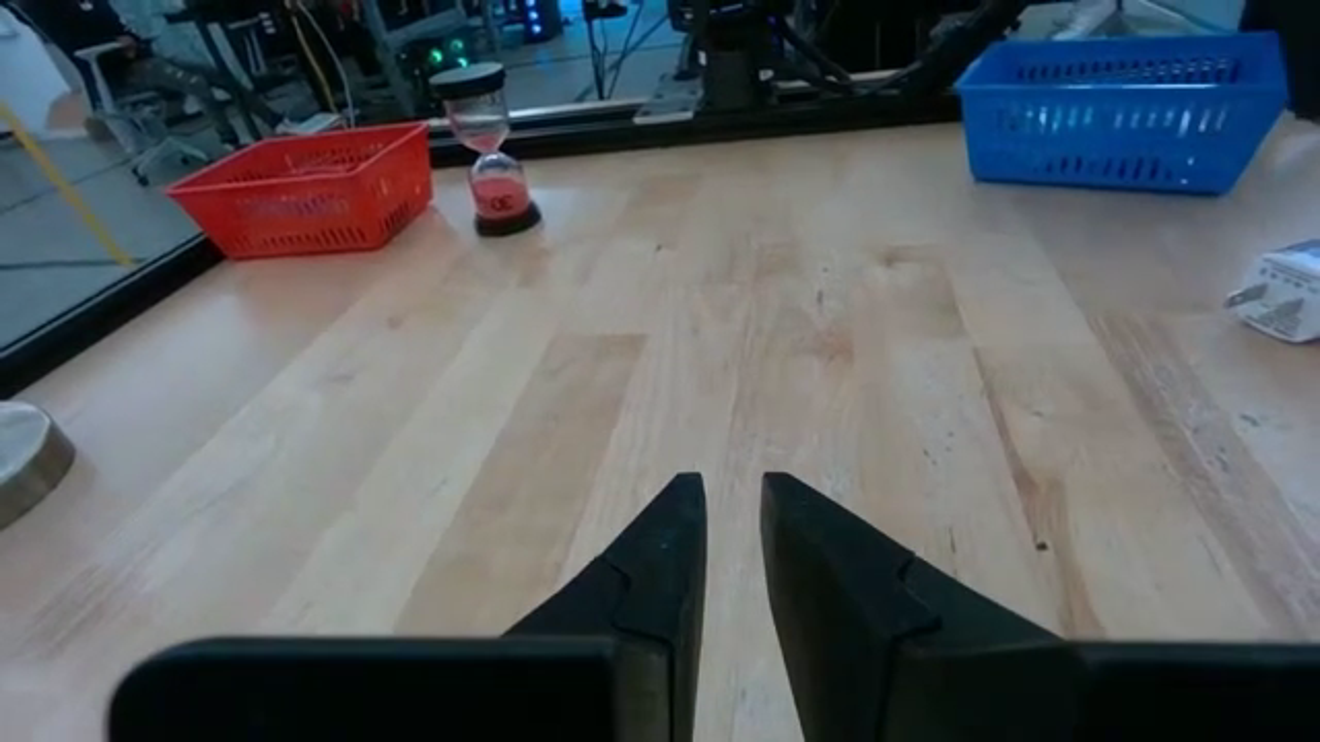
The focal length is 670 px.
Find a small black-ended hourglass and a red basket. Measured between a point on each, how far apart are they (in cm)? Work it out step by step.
Small black-ended hourglass: pixel (465, 85), depth: about 39.5 cm
Red basket: pixel (314, 194), depth: about 43.3 cm
Difference across the image: about 12.2 cm
Depth difference = 43.3 - 39.5 = 3.8 cm
Total distance = sqrt(difference across the image^2 + depth difference^2) = sqrt(12.2^2 + 3.8^2) = 12.8 cm
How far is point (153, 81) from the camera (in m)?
3.565
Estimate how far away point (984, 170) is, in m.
0.392
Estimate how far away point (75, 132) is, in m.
3.742
